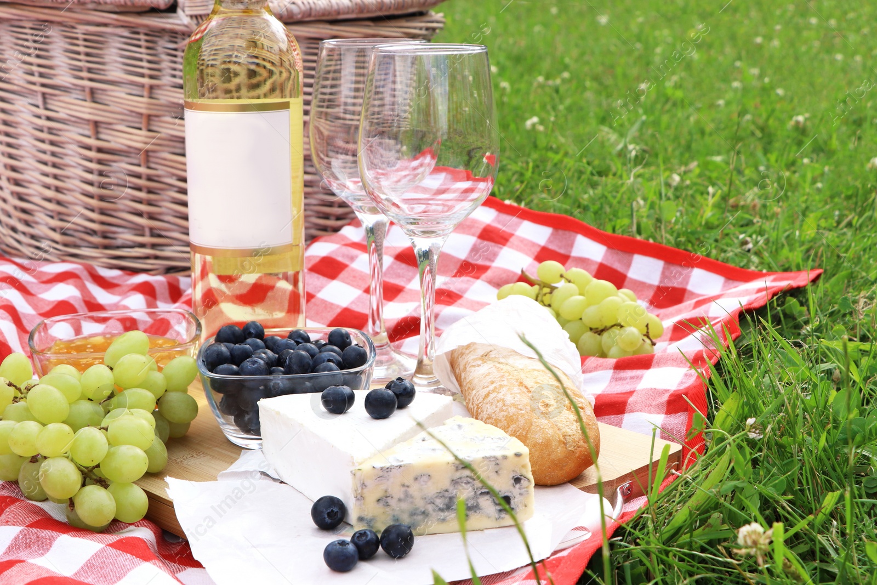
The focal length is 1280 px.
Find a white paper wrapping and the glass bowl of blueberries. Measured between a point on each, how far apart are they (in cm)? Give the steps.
White paper wrapping: pixel (508, 333), depth ≈ 80.6 cm
Glass bowl of blueberries: pixel (276, 370), depth ≈ 73.8 cm
Difference in the image plane ≈ 13.9 cm
Depth difference = 80.6 - 73.8 = 6.8 cm
Distance = sqrt(difference in the image plane^2 + depth difference^2) = sqrt(13.9^2 + 6.8^2) = 15.5 cm
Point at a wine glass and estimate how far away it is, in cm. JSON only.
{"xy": [428, 153], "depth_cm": 70.9}
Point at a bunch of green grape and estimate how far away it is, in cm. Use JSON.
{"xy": [591, 311], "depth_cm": 94.2}
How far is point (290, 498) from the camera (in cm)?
69.5
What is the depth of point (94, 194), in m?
1.031
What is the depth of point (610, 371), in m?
0.879
